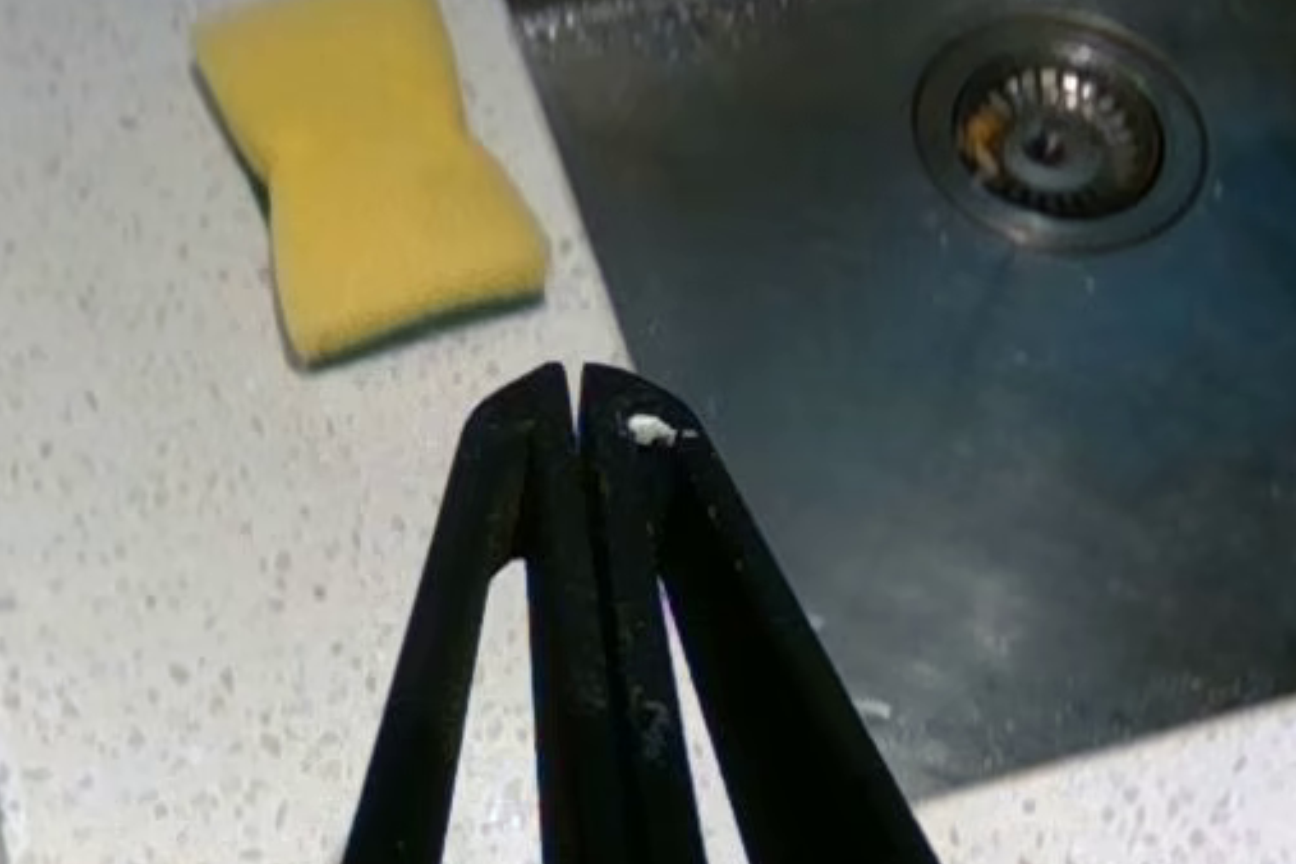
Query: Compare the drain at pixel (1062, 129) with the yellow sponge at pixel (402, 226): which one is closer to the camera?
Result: yellow sponge
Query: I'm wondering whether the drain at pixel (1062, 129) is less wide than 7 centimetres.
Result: no
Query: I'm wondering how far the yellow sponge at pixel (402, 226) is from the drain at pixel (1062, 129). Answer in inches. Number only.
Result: 15.5
